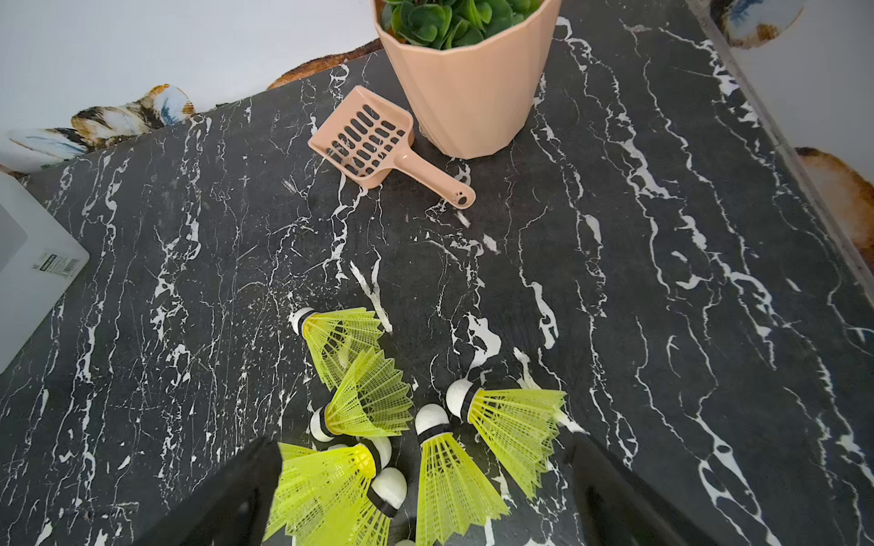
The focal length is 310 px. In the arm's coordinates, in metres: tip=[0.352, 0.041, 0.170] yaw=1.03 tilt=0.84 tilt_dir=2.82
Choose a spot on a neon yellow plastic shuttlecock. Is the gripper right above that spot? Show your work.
Neon yellow plastic shuttlecock: pixel (368, 395)
Where the gripper would land: (470, 420)
Offset right in the image ≈ -0.087 m
Offset up in the image ≈ 0.015 m
Image right, in the arm's axes = (cos(yaw), sin(yaw)) = (cos(1.03), sin(1.03)) = (0.515, 0.857)
Image up, in the arm's axes = (-sin(yaw), cos(yaw)) = (-0.857, 0.515)
Move = offset right * image right + offset up * image up = -0.087 * (0.515, 0.857) + 0.015 * (-0.857, 0.515) = (-0.058, -0.067) m
New position = tip + move = (0.352, 0.041) + (-0.058, -0.067) = (0.294, -0.026) m
Distance to move = sqrt((-0.058)^2 + (-0.067)^2) = 0.089 m
Lined up (within 0.02 m)? 0.089 >= 0.02, so no
